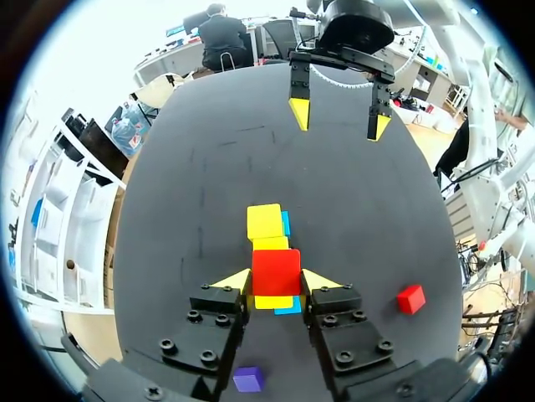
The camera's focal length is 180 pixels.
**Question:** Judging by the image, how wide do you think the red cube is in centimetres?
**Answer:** 3.0 centimeters

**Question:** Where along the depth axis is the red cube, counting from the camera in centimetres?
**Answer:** 10.4 centimeters

